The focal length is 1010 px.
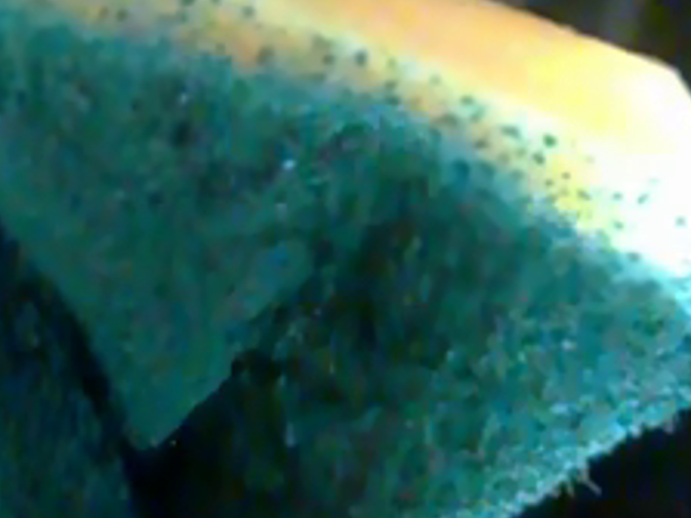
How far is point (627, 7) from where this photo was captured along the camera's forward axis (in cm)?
12.9

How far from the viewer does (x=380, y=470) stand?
2.54 inches

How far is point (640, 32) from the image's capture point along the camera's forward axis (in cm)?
13.0

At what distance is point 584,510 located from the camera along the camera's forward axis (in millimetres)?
138
